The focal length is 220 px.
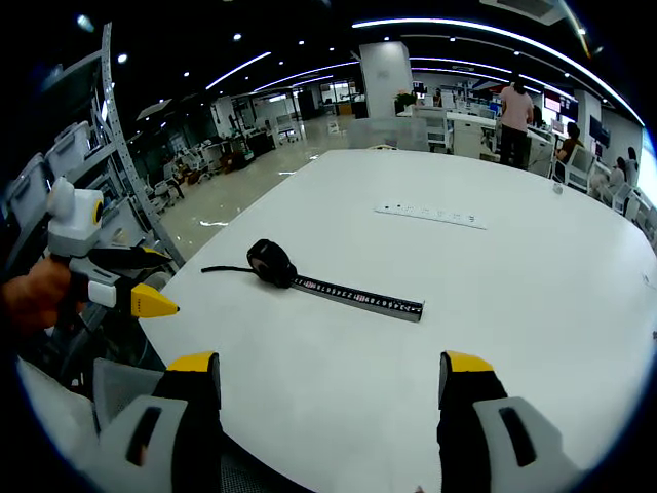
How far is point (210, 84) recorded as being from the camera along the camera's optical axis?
154.96 inches

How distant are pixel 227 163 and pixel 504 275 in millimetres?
4974

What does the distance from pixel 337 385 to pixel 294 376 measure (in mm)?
63

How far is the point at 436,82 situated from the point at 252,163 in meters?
5.215

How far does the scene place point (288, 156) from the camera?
4066 mm

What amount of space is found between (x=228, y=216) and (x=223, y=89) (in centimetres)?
489.2

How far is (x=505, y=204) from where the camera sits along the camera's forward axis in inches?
19.46

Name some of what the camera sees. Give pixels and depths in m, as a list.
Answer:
- tape measure (272,262): 0.373 m

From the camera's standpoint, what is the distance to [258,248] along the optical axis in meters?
0.377

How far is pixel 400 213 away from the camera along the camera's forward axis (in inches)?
20.81

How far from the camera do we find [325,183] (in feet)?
2.452

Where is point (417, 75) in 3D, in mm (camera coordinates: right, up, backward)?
(2295, 4836, -4081)

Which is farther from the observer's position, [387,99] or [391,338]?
[387,99]

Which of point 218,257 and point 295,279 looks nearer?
point 295,279

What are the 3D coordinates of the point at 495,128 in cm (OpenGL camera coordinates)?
(241.9, 185.8, -214.9)

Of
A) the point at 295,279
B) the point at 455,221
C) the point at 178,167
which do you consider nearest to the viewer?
the point at 295,279

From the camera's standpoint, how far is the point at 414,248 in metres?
0.427

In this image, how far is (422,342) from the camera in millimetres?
277
